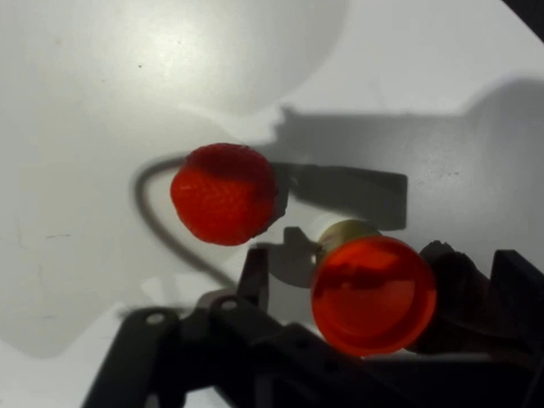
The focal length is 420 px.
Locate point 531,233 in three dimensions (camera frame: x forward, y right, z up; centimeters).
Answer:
(21.3, 13.9, -1.6)

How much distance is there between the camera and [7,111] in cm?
20.3

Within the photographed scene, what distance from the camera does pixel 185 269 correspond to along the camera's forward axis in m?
0.221

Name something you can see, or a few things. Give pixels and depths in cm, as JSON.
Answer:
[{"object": "red lid", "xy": [373, 298], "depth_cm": 16.6}]

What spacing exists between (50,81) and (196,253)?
105 mm

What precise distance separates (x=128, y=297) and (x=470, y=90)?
203 mm

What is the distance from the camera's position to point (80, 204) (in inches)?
8.38

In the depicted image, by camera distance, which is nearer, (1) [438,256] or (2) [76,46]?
(2) [76,46]

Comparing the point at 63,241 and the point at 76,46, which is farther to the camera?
the point at 63,241

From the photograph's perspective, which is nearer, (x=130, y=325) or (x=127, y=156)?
(x=130, y=325)

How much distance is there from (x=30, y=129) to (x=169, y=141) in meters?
0.064

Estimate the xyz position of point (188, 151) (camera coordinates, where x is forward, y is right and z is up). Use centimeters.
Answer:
(20.6, -4.0, 2.6)

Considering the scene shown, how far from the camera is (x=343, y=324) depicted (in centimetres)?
16.8

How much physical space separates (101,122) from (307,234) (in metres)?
0.114

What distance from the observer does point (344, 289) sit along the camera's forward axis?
0.542ft

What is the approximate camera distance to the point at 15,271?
0.726 ft

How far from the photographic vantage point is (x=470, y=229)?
21.3 cm

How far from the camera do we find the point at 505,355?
0.194m
